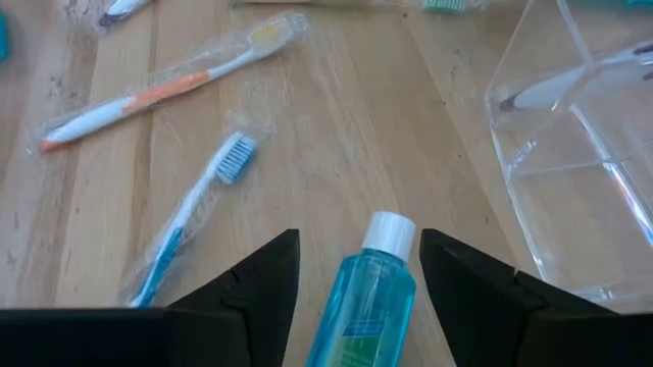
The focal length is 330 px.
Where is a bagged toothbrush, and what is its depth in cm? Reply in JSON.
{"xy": [246, 47], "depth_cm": 23.1}
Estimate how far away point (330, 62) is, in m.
0.226
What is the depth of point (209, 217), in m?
0.182
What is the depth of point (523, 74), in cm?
20.8
